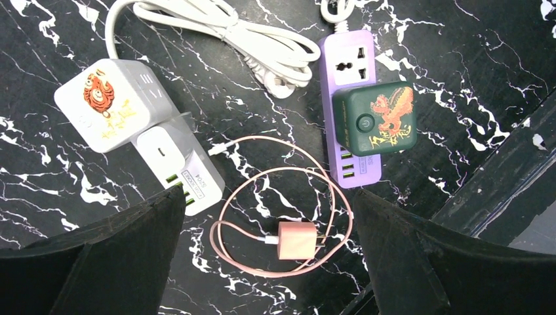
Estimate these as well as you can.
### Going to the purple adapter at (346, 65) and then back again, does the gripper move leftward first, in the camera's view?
No.

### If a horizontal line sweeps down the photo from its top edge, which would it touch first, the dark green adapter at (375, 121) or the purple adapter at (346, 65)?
The purple adapter.

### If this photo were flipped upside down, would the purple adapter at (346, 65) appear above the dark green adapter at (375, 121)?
No.

